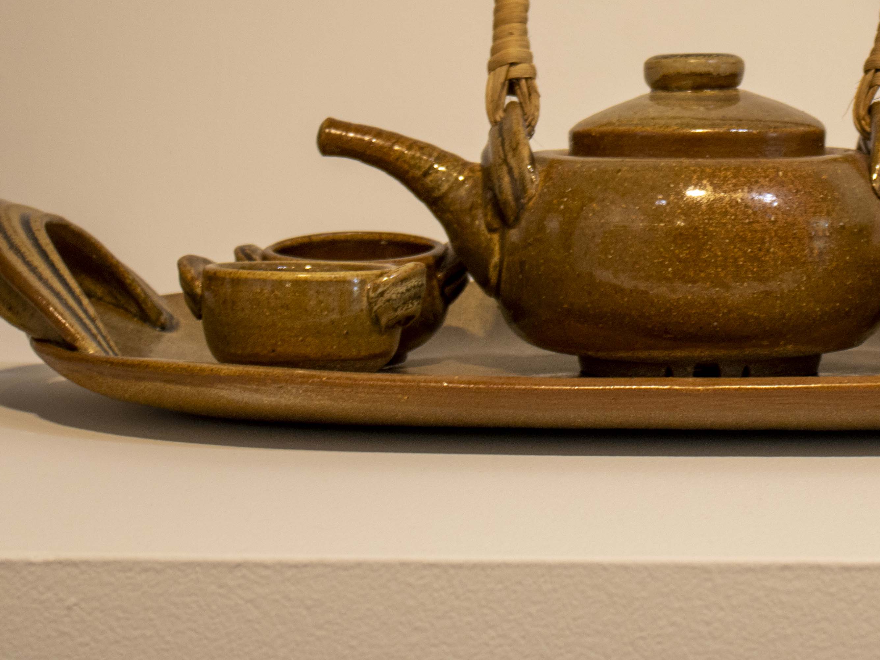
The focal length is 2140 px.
Okay, and how long is the teapot lid at (697, 117) in m? Just the number. 0.098
What is the depth value of the teapot foot ring at (699, 368) in m? Just the number. 0.821
Can you tell how far the teapot lid at (697, 117) is from the camera in m? Just the number. 0.841
